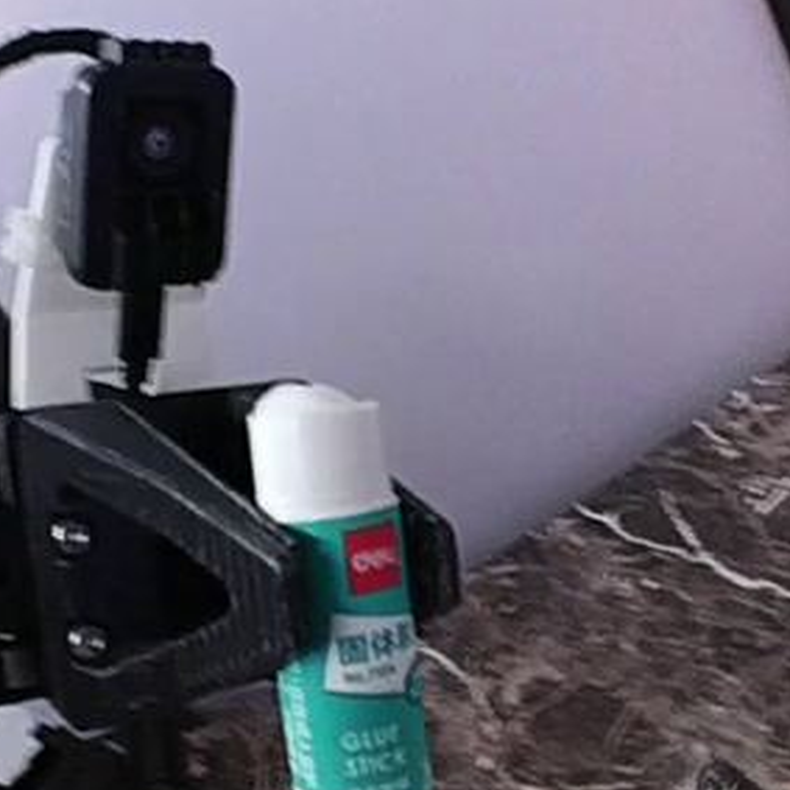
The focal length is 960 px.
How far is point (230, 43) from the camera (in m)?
0.63
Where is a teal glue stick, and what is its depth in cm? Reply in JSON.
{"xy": [353, 710], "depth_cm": 13.8}
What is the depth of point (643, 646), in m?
0.55
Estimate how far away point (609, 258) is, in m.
0.72
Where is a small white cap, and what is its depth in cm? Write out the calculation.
Position in the image: (316, 439)
Edges: (305, 387), (328, 519)
Apparent size = √((328 − 305)² + (519 − 387)²) = 134 px
Actual size ≈ 2.1 cm
Distance = focal length × actual size ÷ apparent size = 960 × 2.1 ÷ 134 = 15.0 cm
